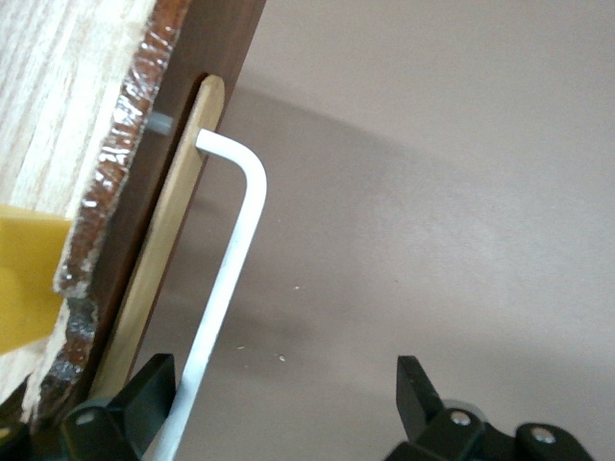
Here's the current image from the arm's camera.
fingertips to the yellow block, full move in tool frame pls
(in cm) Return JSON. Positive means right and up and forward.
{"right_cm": -8.1, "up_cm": 6.5, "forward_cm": -3.8}

